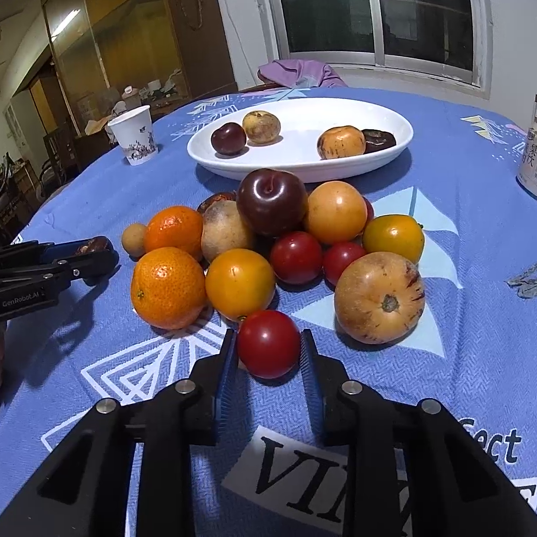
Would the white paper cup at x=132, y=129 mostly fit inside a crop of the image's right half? No.
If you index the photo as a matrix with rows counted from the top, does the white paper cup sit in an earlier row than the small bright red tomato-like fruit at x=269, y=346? Yes.
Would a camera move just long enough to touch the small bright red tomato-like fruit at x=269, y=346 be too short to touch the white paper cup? Yes.
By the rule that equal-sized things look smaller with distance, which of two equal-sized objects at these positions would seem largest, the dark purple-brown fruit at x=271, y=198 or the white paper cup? The dark purple-brown fruit.
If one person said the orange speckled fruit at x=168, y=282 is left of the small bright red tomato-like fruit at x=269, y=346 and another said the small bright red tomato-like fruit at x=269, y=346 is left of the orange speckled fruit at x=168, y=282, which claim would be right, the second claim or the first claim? The first claim.
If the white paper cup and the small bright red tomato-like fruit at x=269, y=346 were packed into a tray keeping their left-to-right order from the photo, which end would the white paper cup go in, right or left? Left.
